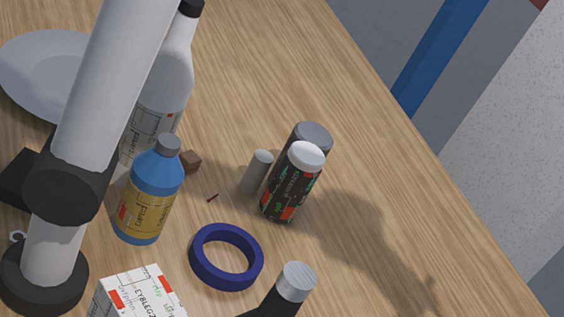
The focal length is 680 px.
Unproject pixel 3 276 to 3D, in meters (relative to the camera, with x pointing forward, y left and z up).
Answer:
(0.758, 0.310, -0.132)

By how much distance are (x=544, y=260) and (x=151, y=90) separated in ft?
4.983

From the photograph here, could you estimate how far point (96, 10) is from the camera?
1286 mm

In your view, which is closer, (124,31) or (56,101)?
(124,31)

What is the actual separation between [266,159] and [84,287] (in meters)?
0.354

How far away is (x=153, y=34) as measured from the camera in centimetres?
56.8

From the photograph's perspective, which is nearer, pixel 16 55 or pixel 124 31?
pixel 124 31

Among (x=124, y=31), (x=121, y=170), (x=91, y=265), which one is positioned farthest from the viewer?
(x=121, y=170)

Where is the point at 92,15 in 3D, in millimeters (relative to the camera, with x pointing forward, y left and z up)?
(1268, 353, 267)

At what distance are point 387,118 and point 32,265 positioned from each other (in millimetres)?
851

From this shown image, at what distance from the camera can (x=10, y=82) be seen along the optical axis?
3.359 ft

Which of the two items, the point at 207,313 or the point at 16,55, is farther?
the point at 16,55

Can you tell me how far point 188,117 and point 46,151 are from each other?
1.617 feet

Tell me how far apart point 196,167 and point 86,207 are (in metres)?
0.389

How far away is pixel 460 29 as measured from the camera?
239.5 cm

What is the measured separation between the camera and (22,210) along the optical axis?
87.5cm

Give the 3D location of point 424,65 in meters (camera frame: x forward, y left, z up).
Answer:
(2.465, -0.517, 0.336)

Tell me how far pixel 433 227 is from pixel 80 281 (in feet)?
2.116

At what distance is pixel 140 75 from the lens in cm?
59.9

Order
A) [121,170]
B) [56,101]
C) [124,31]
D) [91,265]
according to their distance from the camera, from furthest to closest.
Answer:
[56,101]
[121,170]
[91,265]
[124,31]

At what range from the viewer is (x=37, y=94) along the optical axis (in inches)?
41.01

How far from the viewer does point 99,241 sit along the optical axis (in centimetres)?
88.9

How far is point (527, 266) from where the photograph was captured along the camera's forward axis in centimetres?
198.4
